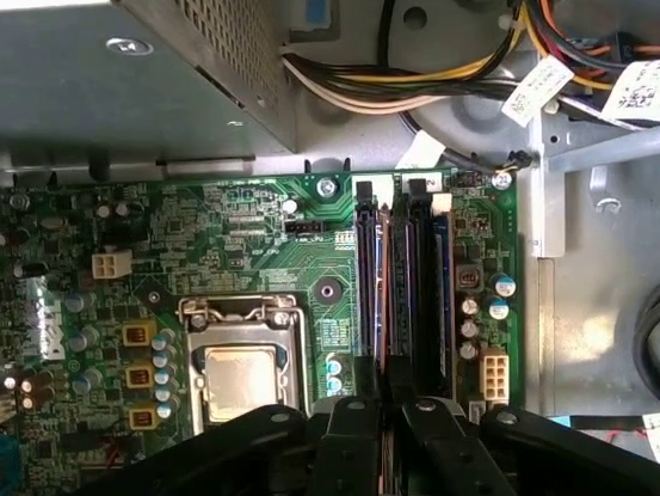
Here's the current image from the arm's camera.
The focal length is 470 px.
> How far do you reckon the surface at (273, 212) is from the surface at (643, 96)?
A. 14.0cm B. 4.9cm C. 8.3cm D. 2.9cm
A
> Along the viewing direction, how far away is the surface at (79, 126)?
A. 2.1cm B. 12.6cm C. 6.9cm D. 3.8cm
B
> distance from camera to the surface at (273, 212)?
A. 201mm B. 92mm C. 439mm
A
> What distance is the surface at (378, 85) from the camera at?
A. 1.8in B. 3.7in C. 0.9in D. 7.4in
D
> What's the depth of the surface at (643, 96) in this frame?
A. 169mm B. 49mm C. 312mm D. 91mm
D
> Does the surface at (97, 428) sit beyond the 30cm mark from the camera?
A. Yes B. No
B
